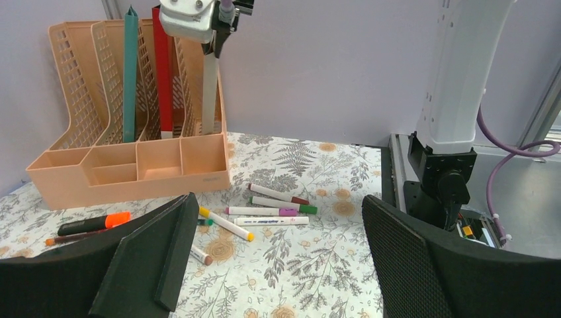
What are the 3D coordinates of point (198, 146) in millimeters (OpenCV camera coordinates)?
(-162, -31, 555)

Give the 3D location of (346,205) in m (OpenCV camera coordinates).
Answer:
(0.115, 0.076, 0.507)

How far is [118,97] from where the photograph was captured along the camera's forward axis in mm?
662

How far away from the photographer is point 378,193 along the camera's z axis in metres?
0.534

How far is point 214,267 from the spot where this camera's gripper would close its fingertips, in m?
0.300

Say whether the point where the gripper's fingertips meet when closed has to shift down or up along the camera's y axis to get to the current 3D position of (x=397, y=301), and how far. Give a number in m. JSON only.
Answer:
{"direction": "down", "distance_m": 0.032}

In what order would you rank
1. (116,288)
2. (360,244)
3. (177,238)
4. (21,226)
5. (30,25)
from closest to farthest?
(116,288) < (177,238) < (360,244) < (21,226) < (30,25)

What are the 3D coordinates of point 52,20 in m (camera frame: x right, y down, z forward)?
(-0.490, -0.301, 0.602)

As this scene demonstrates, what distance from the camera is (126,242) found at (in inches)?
3.28

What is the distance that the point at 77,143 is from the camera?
0.615 meters

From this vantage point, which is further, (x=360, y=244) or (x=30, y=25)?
(x=30, y=25)

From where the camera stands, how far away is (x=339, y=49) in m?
0.664

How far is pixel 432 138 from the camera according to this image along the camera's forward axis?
1.187ft

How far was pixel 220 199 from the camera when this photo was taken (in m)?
0.529

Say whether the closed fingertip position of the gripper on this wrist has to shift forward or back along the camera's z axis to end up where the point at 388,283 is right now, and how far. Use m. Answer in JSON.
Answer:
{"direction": "back", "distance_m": 0.038}

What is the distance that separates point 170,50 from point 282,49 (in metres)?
0.288

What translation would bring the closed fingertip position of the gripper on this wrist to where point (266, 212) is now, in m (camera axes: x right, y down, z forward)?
(-0.023, 0.067, 0.335)

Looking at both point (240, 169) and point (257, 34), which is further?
point (257, 34)

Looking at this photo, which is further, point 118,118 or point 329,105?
point 329,105

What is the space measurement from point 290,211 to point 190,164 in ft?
0.750

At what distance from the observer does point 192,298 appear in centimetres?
36.3

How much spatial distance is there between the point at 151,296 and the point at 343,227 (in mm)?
396

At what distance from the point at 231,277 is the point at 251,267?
0.099ft

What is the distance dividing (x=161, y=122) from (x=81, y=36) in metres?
0.325

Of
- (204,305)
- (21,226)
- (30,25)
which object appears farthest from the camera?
(30,25)

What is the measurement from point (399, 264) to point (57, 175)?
1.845ft

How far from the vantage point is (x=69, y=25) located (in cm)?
62.2
